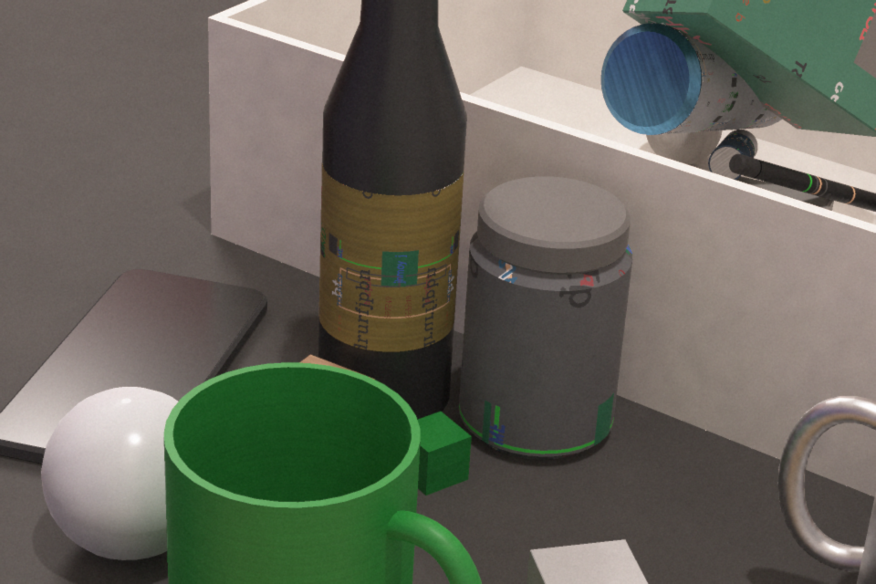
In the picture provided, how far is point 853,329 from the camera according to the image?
739 millimetres

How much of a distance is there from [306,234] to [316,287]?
0.028 metres

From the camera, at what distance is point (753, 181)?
0.890 m

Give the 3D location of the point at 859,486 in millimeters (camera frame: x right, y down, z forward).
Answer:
(180, 83, 768)

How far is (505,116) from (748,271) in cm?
12.9

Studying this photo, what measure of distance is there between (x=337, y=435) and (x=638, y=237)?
0.195 metres

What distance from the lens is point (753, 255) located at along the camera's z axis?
2.469ft

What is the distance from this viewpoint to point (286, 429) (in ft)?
2.145

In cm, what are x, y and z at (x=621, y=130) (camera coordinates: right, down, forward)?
(10.9, -9.6, 107.0)

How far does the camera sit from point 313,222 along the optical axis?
893 millimetres

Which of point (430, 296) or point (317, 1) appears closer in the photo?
point (430, 296)

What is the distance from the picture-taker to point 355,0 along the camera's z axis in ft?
3.179

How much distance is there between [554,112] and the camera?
1.088 meters

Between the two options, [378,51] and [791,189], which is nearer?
[378,51]

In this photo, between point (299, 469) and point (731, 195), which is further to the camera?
point (731, 195)

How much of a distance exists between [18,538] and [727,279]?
0.311m

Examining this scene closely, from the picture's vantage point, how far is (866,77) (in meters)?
0.864
